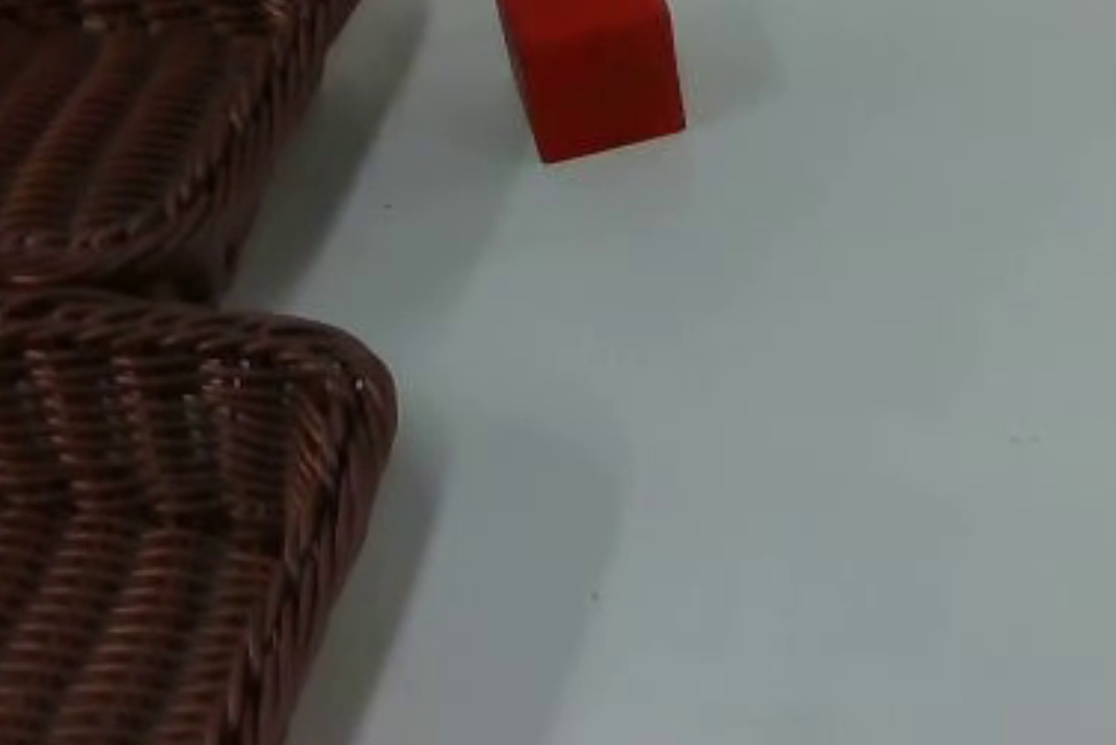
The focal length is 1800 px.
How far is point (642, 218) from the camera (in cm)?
56.3
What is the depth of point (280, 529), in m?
0.474
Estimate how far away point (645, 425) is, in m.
0.508
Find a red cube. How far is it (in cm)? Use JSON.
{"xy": [586, 43], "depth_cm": 55.3}
